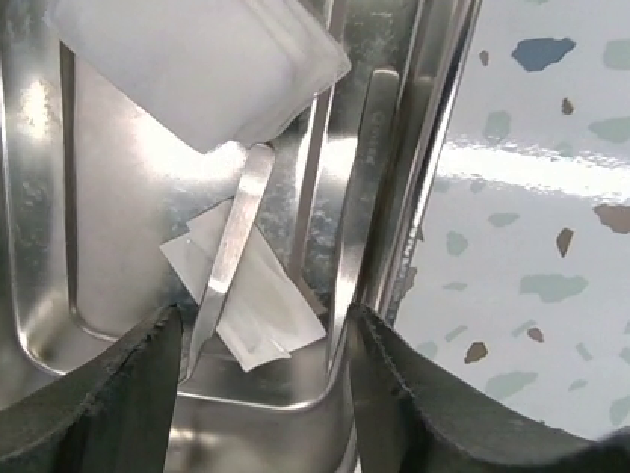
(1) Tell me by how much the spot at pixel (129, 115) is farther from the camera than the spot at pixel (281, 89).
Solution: 2.8 centimetres
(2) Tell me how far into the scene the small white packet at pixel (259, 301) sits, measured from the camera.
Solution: 23.9 centimetres
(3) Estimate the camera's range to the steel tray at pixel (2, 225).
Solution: 22.9 centimetres
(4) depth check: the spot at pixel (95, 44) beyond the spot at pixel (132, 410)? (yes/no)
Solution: yes
